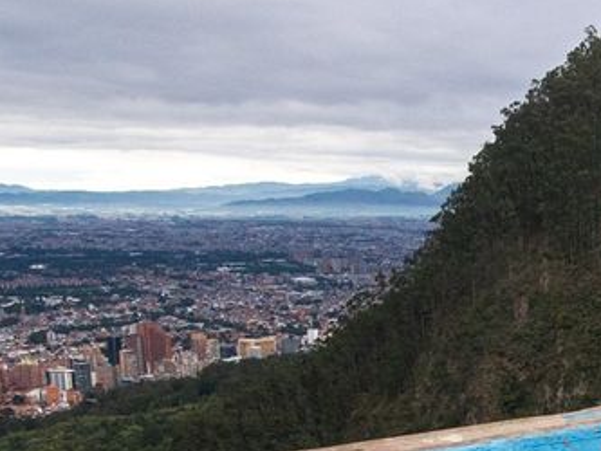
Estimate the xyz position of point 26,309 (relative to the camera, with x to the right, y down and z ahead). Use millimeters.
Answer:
(-11372, 3448, 44011)

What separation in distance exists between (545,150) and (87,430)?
1803 inches

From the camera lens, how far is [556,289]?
67030mm

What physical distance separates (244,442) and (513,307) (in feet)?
82.8

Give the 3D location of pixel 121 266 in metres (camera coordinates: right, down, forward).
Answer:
(-10.31, 2.28, 60.93)

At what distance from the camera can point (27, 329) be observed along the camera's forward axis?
41218 mm

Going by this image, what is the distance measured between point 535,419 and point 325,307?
208 ft

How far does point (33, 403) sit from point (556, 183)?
46.7m

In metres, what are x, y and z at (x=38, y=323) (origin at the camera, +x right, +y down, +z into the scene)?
(-10.47, 3.93, 42.50)

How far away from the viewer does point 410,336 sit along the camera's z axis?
6893cm

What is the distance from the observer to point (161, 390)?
57.3 meters

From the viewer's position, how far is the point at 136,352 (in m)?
45.9

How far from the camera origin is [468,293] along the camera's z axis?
234 feet

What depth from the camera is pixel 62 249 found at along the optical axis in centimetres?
6293

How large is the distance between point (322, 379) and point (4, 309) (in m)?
24.6

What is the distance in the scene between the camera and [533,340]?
2518 inches

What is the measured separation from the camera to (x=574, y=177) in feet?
236

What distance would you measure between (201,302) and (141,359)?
36.3 feet
